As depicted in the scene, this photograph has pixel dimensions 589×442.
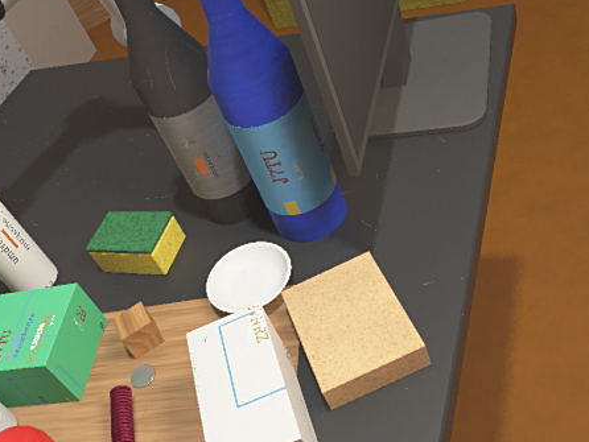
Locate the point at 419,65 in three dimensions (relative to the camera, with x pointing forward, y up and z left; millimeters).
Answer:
(811, 185, -148)

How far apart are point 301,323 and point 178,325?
0.144m

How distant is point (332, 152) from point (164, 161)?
229 millimetres

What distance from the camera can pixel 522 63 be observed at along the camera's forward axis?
1975 mm

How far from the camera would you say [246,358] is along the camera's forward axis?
50.1cm

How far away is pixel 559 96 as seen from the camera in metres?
1.829

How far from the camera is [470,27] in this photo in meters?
0.833

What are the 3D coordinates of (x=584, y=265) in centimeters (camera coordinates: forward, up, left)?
(144.4, -9.4, -60.3)

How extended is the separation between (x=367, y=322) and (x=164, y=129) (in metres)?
0.271

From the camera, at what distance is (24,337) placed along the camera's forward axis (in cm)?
61.6

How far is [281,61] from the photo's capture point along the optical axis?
559 millimetres

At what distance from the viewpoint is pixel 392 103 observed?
0.776m

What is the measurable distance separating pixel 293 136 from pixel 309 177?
4.9cm

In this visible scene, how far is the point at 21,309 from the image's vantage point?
645 millimetres

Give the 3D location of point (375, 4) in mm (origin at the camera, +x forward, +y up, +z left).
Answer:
(637, 203, -76)

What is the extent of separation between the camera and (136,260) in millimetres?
703
